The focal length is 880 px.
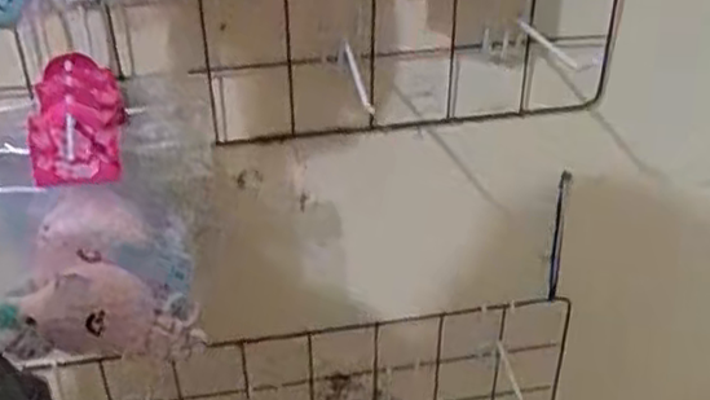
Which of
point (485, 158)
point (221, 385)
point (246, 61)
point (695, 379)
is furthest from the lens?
point (695, 379)

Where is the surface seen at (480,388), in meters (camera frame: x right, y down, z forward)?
(0.114, 0.171, 0.797)

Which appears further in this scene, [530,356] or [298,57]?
[530,356]

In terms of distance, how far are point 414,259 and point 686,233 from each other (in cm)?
26.8

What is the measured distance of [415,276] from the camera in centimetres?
71.0

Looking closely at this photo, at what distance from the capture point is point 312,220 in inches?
26.31

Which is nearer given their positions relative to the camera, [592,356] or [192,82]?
[192,82]

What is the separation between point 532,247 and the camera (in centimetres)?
71.5

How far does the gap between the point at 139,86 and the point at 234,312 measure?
207 mm

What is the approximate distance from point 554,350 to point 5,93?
1.600 ft

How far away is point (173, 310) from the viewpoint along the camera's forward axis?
54.1cm

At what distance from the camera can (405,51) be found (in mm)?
593

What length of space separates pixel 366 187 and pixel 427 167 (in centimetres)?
4.7

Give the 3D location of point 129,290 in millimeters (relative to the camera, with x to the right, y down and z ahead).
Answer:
(-133, 53, 528)

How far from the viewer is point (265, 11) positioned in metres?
0.559

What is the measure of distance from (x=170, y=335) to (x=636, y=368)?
559 millimetres

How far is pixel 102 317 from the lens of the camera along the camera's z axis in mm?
521

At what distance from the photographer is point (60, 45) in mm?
550

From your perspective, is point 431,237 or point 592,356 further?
point 592,356

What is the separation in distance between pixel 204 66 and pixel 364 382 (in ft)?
1.077

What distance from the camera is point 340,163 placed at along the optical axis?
2.101 ft

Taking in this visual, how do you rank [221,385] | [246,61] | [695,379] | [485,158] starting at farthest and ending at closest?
[695,379]
[221,385]
[485,158]
[246,61]

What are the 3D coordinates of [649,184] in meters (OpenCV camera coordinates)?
(0.260, -0.014, 0.770)
